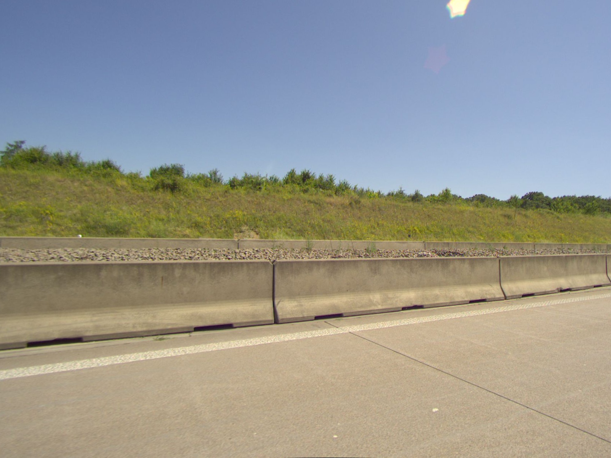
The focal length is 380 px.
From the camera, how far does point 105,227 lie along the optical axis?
26.4 metres

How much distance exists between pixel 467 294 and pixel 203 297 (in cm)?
584

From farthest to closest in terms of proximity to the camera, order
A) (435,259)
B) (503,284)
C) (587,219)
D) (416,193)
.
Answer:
1. (587,219)
2. (416,193)
3. (503,284)
4. (435,259)

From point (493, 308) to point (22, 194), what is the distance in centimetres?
3053

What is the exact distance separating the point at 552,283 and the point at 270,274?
8.52 metres

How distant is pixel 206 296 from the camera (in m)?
6.01

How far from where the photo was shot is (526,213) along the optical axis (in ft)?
189

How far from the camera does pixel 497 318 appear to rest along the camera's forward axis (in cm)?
658

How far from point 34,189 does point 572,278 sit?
3234 centimetres

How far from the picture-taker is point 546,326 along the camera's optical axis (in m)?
5.91

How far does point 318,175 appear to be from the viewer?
64666 millimetres

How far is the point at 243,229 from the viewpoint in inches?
1239

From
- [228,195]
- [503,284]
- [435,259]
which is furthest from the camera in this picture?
[228,195]

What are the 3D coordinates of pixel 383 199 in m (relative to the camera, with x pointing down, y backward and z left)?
(-3.34, -44.22, -9.27)

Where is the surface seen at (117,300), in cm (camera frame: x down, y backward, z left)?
(97, -546, 262)

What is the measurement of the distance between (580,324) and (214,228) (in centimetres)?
2719

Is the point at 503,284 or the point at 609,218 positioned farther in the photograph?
the point at 609,218

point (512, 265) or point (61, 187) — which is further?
point (61, 187)

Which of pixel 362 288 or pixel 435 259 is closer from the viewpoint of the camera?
pixel 362 288

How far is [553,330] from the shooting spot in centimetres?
571

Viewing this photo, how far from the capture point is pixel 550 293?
9.56 meters

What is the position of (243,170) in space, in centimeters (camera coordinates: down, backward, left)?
(-902, -6114, 990)

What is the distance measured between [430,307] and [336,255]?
237 centimetres
